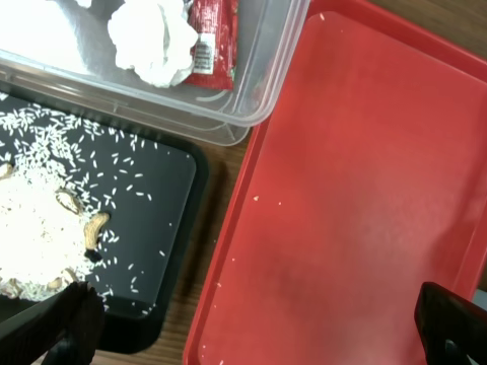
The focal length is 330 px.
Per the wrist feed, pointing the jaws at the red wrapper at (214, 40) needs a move up.
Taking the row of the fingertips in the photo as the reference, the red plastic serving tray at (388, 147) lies above it.
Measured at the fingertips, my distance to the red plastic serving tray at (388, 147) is 291 millimeters.
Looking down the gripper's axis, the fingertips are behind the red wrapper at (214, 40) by 233 millimeters.
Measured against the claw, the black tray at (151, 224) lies left.
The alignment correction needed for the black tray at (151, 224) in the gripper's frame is 98 millimeters to the left and 94 millimeters down.
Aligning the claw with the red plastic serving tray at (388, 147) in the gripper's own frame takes 135 millimeters to the right and 45 millimeters down.
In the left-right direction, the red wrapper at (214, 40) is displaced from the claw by 38 millimeters to the left.
